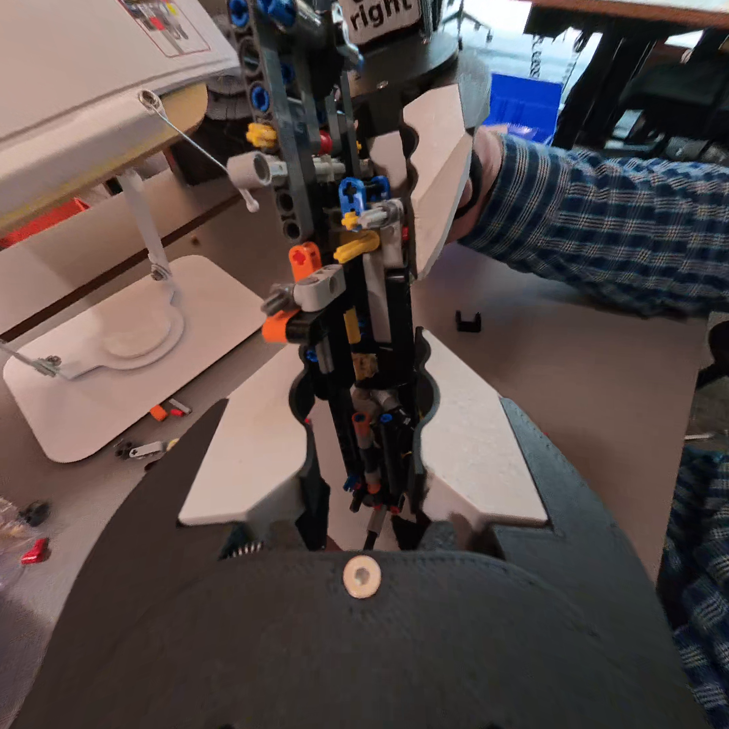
(1) Using depth, how far is the surface at (356, 164) from the surface at (315, 601), in centimeters?
Solution: 13.0cm
(2) Using depth, how far is the surface at (420, 294) from the surface at (639, 467), in centimeters?
Solution: 24.4cm
(3) Using depth, how far is the surface at (681, 190) from the surface at (492, 313), in centimeters?
Solution: 16.5cm
(4) Camera distance of the surface at (681, 190), in centimeters?
Solution: Looks like 24.2cm.
(5) For this image, determine the depth of the surface at (492, 313). Answer in centimeters.
Solution: Roughly 32.8cm from the viewpoint.
